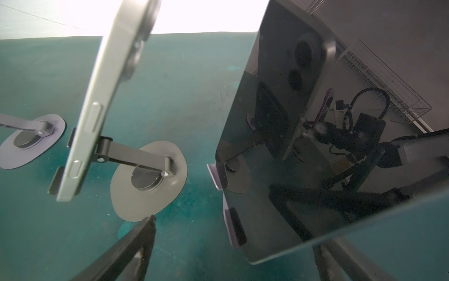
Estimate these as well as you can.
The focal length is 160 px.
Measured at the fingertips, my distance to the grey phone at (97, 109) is 89mm.
